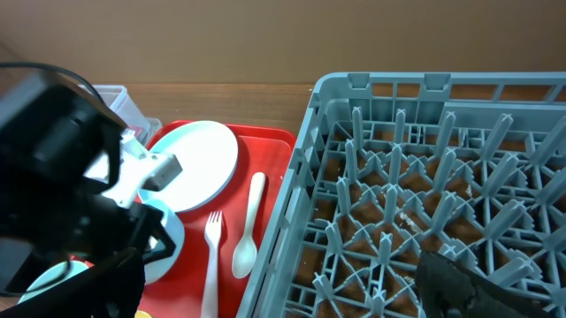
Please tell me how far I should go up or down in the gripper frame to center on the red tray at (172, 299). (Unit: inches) down: 9.9 in
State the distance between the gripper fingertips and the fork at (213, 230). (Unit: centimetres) approximately 33.1 cm
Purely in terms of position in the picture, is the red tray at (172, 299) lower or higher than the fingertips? lower
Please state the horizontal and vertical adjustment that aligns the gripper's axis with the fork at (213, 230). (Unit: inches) left: 3.8 in, down: 7.5 in
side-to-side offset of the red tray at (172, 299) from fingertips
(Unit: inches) left: 5.6 in
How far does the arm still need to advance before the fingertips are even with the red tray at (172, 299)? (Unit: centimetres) approximately 18.9 cm
